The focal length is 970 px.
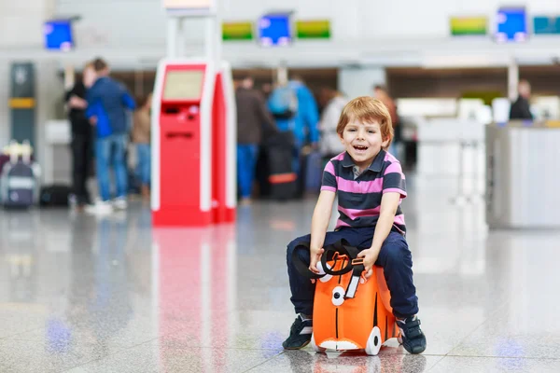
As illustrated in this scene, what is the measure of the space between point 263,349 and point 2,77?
15.3 m

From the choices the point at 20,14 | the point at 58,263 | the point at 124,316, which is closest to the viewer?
the point at 124,316

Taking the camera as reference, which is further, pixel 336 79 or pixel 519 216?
pixel 336 79

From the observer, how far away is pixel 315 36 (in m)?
17.0

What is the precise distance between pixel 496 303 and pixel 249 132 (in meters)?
8.87

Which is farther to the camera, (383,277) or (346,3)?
(346,3)

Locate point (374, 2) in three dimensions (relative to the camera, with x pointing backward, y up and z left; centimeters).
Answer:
(-1838, 348, -179)

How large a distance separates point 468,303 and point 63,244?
410 centimetres

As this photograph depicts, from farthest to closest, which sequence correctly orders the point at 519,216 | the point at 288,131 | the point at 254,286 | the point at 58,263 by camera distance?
the point at 288,131, the point at 519,216, the point at 58,263, the point at 254,286

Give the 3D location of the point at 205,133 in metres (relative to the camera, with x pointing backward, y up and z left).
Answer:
(-9.58, 0.52, 0.73)

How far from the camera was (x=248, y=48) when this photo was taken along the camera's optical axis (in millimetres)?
16750

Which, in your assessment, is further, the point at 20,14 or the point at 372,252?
the point at 20,14

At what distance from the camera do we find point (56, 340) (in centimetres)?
388

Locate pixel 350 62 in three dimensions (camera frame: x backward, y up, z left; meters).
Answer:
(-17.16, 2.20, -1.24)

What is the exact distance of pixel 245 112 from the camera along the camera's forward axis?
43.7 feet

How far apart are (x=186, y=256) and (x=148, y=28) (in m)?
12.5

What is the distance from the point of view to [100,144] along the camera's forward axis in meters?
11.7

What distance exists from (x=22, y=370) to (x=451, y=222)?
22.6ft

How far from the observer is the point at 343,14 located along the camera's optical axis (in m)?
18.3

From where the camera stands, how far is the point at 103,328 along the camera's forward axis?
163 inches

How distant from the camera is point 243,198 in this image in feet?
44.1

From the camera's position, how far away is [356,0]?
18.3 metres

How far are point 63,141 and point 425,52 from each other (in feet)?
22.2
